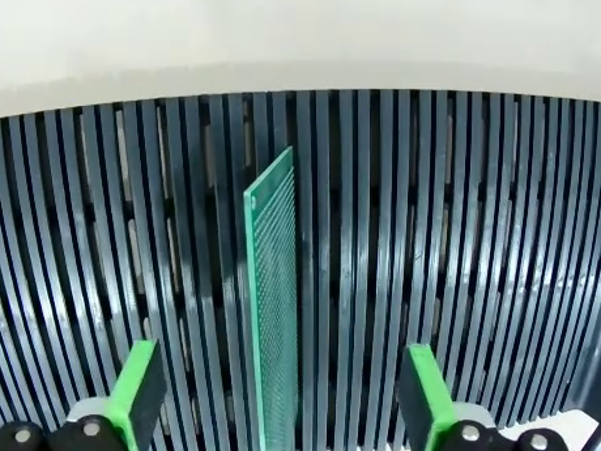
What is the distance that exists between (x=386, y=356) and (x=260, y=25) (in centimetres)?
15.3

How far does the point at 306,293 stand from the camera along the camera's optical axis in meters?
0.189

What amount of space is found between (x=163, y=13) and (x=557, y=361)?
26.0 centimetres

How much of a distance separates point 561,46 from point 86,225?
23.2cm

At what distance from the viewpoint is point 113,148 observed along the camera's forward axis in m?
0.162

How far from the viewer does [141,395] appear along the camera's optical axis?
0.115 m

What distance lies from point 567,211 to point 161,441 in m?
0.224

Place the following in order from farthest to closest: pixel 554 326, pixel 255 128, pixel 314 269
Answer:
1. pixel 554 326
2. pixel 314 269
3. pixel 255 128

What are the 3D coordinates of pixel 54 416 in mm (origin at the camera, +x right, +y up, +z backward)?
(-121, -95, -196)

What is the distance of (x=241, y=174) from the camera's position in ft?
0.566

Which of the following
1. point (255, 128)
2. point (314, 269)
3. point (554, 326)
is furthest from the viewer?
point (554, 326)

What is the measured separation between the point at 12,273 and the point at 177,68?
0.111 meters

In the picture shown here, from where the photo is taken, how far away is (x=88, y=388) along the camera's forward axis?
7.61 inches

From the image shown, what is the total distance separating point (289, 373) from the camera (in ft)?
0.624

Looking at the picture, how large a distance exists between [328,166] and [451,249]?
0.065m

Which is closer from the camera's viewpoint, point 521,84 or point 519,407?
point 521,84

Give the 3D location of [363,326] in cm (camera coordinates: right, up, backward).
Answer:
(2.7, -4.3, -19.7)

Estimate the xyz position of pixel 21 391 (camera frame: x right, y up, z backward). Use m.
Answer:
(-0.133, -0.081, -0.187)

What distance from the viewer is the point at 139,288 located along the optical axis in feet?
0.607

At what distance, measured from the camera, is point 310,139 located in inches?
6.72

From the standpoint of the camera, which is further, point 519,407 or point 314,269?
point 519,407

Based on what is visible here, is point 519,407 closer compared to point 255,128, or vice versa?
point 255,128

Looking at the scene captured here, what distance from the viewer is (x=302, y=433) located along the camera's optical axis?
0.218m
